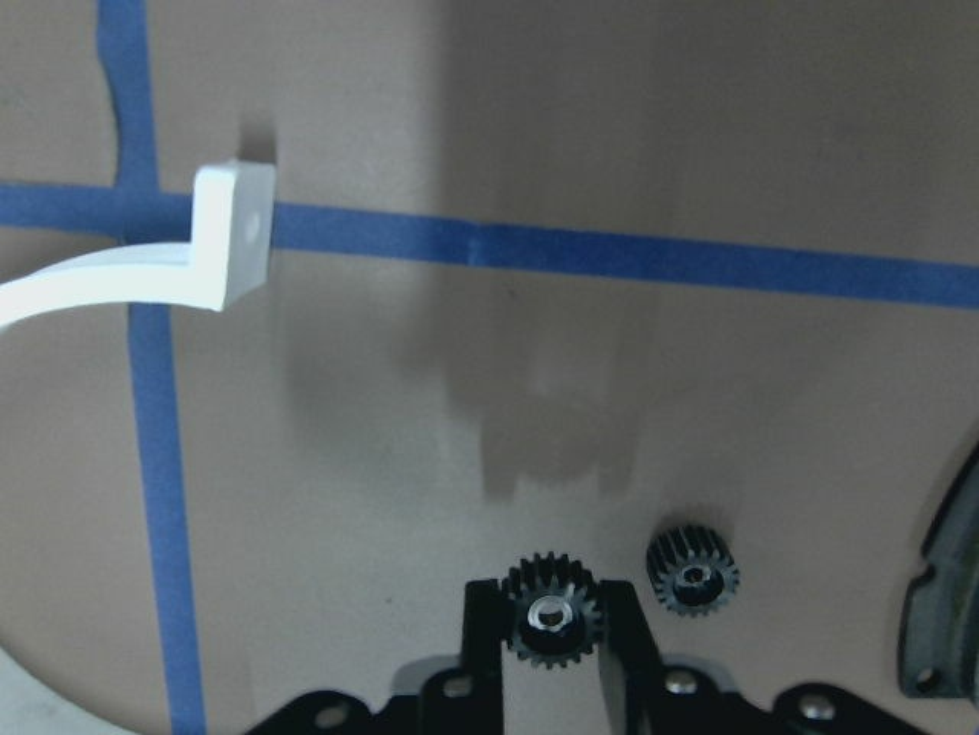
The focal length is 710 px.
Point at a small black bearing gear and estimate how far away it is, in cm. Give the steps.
Location: (695, 574)
Edge pixels: (670, 529), (711, 610)
Span in the image = √((711 - 670)² + (610 - 529)²) = 91 px
Physical span ≈ 2.2 cm
Depth = focal length · physical span / span in the image = 710 · 2.2 / 91 = 17.2 cm
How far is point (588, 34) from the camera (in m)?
0.140
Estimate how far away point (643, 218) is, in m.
0.154
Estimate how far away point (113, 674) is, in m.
0.202
